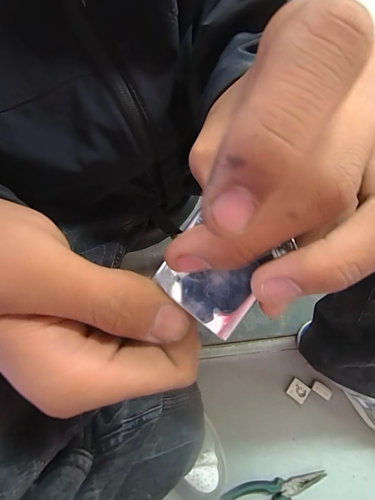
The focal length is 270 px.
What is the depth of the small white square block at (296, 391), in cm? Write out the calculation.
Opposite edges: (289, 384), (307, 397)
Physical span: about 4.5 cm
Span in the image = sqrt((307 - 289)^2 + (397 - 384)^2) = 22 px
Distance from the camera = focal length * physical span / span in the image = 270 * 4.5 / 22 = 55.2 cm
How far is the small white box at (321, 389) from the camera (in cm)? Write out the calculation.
Opposite edges: (312, 384), (331, 396)
Physical span: about 4.6 cm
Span in the image = sqrt((331 - 312)^2 + (396 - 384)^2) = 22 px
Distance from the camera = focal length * physical span / span in the image = 270 * 4.6 / 22 = 56.5 cm
